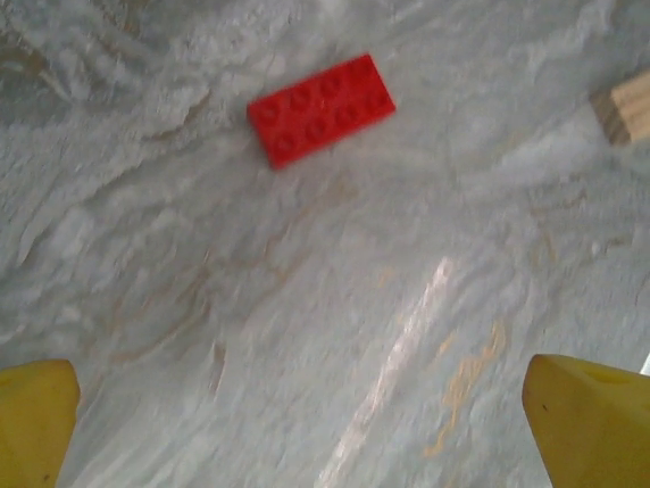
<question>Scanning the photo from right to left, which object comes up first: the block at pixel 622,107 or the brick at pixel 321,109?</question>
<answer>The block</answer>
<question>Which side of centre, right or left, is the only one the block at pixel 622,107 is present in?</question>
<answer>Right</answer>
